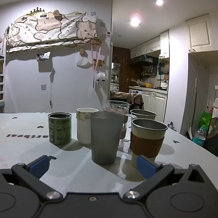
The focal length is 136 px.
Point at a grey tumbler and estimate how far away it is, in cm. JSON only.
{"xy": [106, 136], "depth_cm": 27.6}
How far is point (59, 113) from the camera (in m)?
0.421
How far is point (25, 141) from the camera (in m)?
0.385
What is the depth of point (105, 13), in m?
1.092
